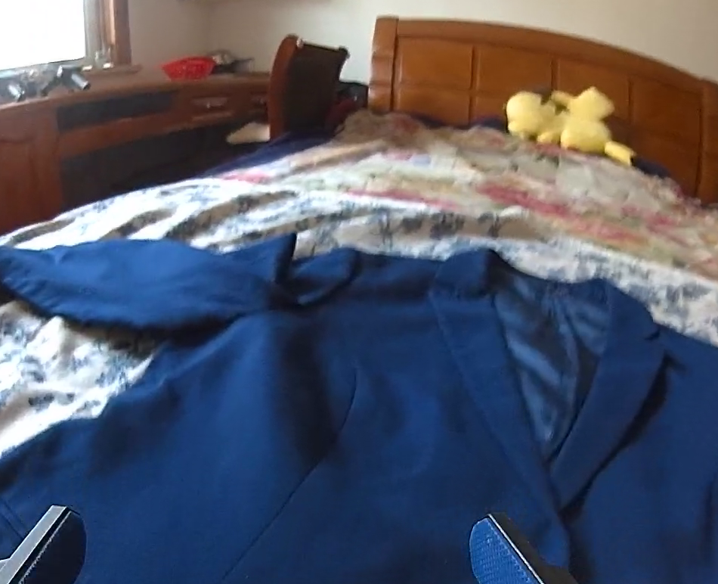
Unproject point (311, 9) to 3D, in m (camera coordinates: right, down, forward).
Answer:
(-0.154, -1.312, 1.852)

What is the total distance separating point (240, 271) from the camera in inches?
13.71

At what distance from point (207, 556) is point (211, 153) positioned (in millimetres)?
1647

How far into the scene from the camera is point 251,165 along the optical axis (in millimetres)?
1020

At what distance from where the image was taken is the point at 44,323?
0.33m

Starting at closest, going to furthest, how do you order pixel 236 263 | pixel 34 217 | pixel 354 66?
pixel 236 263
pixel 34 217
pixel 354 66

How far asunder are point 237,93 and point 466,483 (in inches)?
72.20

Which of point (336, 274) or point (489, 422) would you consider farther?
point (336, 274)

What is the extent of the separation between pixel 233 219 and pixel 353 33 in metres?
1.65

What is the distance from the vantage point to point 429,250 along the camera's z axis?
54.2cm

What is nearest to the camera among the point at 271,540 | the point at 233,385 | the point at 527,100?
the point at 271,540

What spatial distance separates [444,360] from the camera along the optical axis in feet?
1.02

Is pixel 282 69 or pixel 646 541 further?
pixel 282 69

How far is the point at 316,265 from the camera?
41.0cm

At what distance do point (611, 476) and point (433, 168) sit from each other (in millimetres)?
970

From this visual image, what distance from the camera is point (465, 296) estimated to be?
0.41m

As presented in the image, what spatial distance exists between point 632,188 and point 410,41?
1034mm

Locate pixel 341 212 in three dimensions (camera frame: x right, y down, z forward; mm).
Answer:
(-21, -105, 611)

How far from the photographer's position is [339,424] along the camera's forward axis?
236mm

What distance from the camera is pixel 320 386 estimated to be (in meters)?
0.26

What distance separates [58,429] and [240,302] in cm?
15.7

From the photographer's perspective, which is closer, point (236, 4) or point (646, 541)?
point (646, 541)

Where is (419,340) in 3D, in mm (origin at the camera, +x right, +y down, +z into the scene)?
(44, 34, 333)
